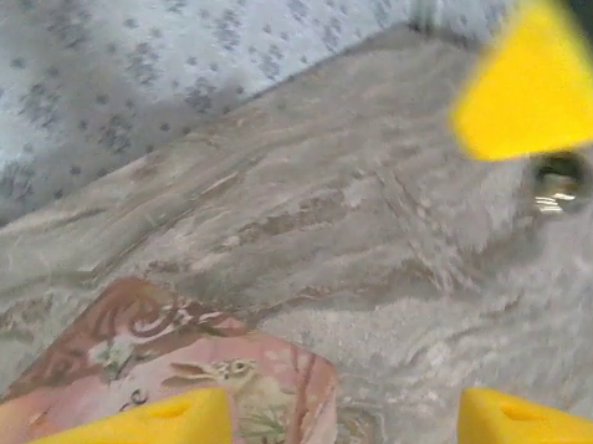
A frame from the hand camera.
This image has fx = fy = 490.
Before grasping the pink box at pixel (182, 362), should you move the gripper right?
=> No.
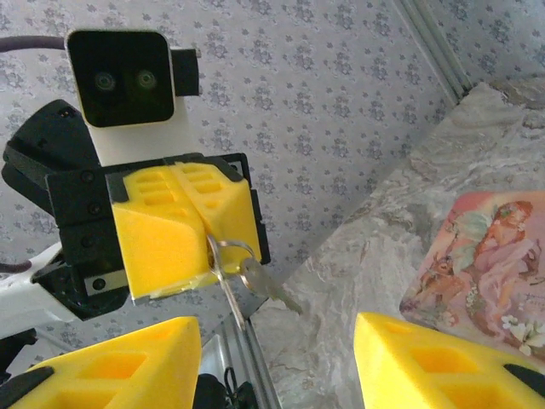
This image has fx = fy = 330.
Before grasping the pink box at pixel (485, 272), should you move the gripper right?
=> Yes.
